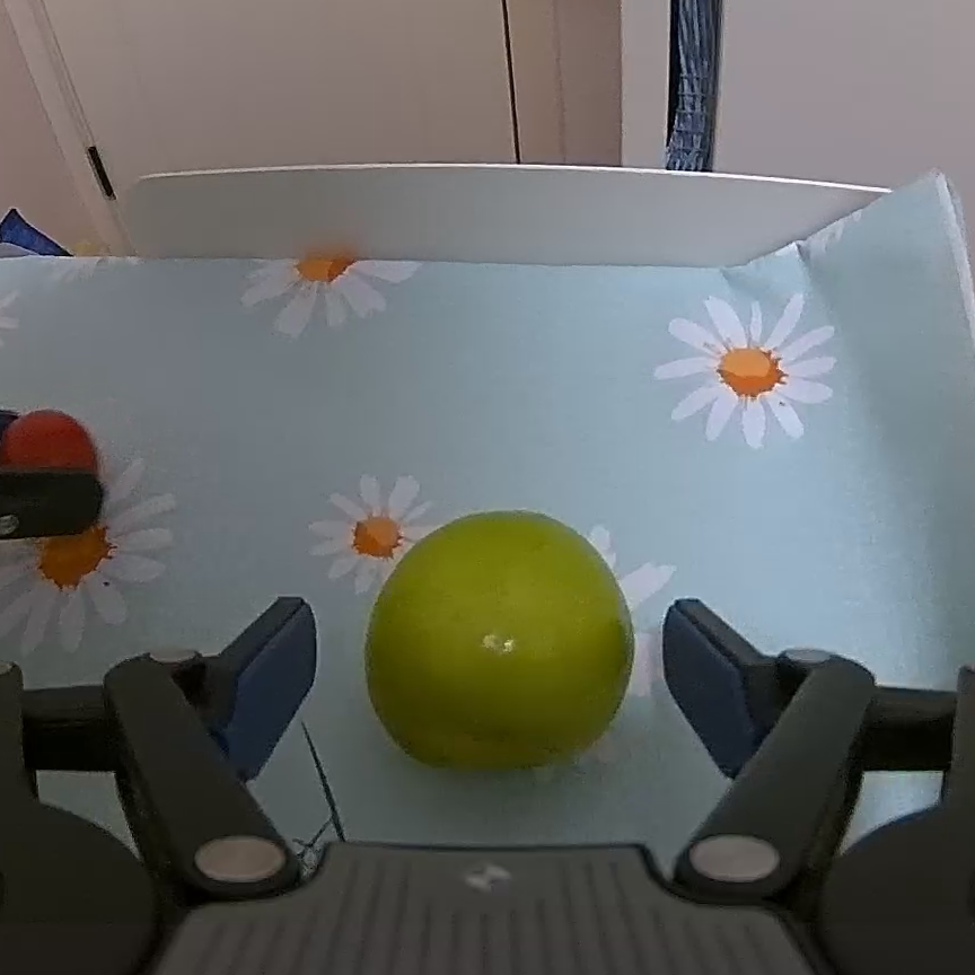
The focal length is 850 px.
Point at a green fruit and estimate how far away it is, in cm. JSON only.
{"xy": [501, 641], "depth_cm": 13.1}
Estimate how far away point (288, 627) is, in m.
0.12
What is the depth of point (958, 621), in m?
0.15
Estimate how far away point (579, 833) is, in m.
0.16
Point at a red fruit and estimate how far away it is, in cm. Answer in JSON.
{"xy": [43, 438], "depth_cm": 21.0}
